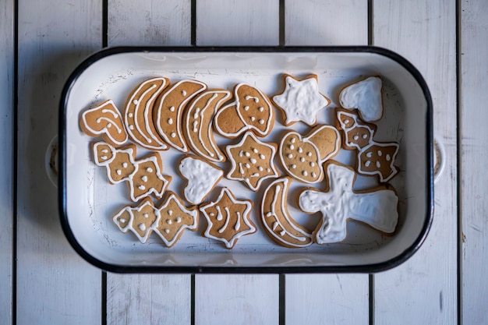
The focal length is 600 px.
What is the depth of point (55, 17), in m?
0.59
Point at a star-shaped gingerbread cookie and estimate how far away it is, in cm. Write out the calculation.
Location: (300, 100)
Opposite edges: (286, 125), (315, 75)
Apparent size = √((315 − 286)² + (125 − 75)²) = 58 px
True size ≈ 5.6 cm
Distance from the camera = focal length × true size ÷ apparent size = 600 × 5.6 ÷ 58 = 57.9 cm
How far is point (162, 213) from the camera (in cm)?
58.5
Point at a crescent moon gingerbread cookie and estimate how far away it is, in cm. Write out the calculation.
Location: (144, 114)
Opposite edges: (143, 146), (146, 80)
Apparent size = √((146 − 143)² + (146 − 80)²) = 66 px
True size ≈ 6.5 cm
Distance from the camera = focal length × true size ÷ apparent size = 600 × 6.5 ÷ 66 = 59.1 cm
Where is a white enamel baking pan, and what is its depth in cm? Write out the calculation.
Location: (267, 78)
Opposite edges: (61, 168), (429, 153)
Apparent size = √((429 − 61)² + (168 − 153)²) = 368 px
True size ≈ 35.5 cm
Distance from the camera = focal length × true size ÷ apparent size = 600 × 35.5 ÷ 368 = 57.9 cm
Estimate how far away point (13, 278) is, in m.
0.59
